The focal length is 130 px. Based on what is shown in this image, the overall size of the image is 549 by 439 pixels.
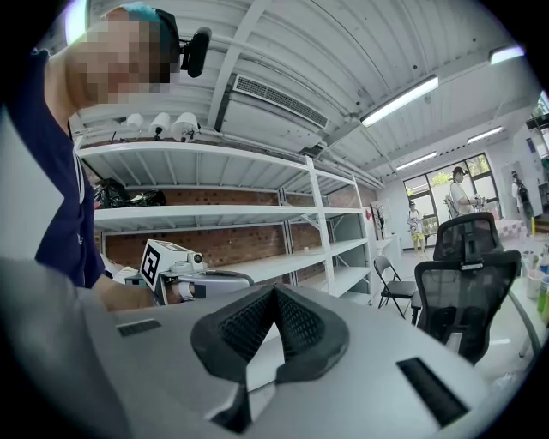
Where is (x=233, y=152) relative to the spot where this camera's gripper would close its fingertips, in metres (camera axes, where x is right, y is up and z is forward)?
(-0.281, 0.515, 0.694)

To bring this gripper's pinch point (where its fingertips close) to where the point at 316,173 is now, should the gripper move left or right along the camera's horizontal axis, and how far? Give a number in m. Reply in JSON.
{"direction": "right", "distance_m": 0.420}

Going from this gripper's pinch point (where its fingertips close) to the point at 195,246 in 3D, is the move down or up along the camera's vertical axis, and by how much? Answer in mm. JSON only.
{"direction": "down", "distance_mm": 196}

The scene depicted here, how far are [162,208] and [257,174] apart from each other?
86.1cm

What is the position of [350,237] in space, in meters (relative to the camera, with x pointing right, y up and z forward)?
(1.154, -0.265, 1.851)

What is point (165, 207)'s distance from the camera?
0.535 metres

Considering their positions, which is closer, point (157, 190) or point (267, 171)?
point (157, 190)

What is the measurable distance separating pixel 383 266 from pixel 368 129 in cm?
227.5

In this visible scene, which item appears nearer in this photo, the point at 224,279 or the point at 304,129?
the point at 224,279

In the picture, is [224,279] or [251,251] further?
[251,251]

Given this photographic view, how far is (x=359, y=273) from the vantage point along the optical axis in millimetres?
1432

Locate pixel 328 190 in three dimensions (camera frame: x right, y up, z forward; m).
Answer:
(0.808, 0.456, 1.912)

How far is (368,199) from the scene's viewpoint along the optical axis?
3608mm

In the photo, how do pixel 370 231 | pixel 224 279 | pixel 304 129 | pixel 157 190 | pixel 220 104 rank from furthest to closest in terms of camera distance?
pixel 370 231, pixel 304 129, pixel 220 104, pixel 157 190, pixel 224 279

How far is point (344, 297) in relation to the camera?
1596 millimetres

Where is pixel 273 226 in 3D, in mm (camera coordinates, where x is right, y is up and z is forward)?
(-36, -83, 1590)

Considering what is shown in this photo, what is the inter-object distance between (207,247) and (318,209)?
1103 mm

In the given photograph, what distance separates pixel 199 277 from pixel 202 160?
3.090ft

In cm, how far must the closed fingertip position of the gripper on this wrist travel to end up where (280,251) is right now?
151.4

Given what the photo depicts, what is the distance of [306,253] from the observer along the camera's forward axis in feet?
4.158

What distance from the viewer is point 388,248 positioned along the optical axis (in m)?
2.758

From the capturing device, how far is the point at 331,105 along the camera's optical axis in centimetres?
135.6

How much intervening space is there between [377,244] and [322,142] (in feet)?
8.019

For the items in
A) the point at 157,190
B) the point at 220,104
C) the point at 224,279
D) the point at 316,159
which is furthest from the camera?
the point at 316,159

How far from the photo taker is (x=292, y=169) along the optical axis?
1.179 metres

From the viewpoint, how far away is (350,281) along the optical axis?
1.261 meters

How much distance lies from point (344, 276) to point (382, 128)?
8.672ft
